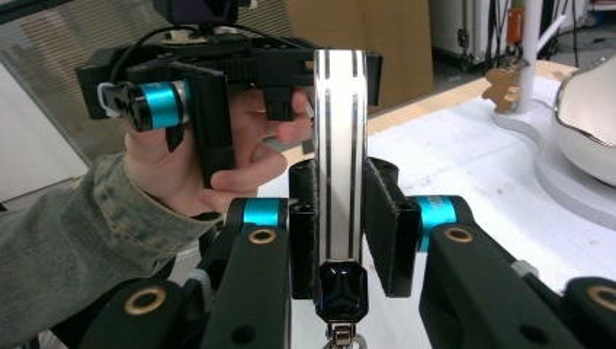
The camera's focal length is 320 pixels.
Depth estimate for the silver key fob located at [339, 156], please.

9.2 cm

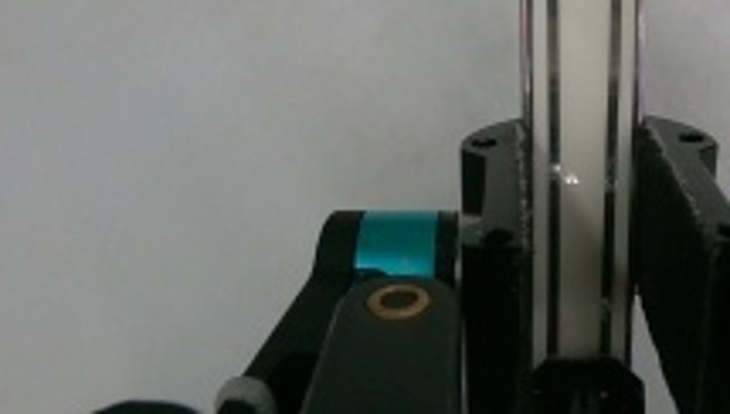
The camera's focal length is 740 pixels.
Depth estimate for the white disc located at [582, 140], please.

9.2 cm

